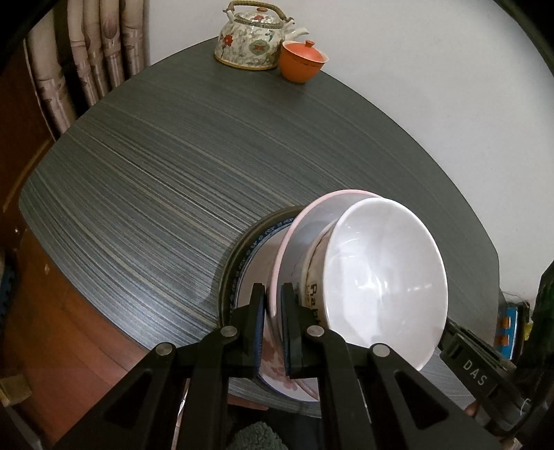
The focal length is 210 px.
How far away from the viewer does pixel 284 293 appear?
10.0 centimetres

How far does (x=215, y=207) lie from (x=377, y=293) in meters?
0.170

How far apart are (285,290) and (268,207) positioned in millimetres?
140

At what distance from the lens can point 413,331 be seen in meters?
0.124

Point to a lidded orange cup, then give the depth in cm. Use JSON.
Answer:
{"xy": [301, 62], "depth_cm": 27.7}

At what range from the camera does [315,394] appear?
8.6cm

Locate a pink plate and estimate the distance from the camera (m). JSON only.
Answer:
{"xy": [305, 222], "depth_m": 0.116}

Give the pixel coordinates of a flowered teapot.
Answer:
(253, 40)

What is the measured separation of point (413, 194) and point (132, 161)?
0.445 meters

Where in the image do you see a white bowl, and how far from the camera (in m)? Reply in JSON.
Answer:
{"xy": [381, 277], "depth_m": 0.153}

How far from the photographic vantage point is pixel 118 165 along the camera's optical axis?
0.612ft

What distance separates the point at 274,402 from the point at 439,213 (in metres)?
0.454

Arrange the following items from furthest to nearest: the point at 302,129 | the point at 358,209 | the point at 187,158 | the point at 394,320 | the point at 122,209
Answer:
the point at 302,129
the point at 187,158
the point at 122,209
the point at 394,320
the point at 358,209

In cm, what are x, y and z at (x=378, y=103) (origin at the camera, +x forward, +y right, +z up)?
(39.8, 24.6, 31.4)

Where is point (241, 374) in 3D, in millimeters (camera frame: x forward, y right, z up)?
(63, -12, -50)

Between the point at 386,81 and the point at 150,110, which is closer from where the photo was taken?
the point at 150,110

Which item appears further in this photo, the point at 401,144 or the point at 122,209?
the point at 401,144

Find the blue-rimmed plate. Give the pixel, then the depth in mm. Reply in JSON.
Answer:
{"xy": [249, 256], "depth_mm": 181}

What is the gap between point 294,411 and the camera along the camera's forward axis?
0.164 m

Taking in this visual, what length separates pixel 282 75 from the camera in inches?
13.02

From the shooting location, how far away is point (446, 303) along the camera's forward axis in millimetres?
115

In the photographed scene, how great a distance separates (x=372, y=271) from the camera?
154 millimetres
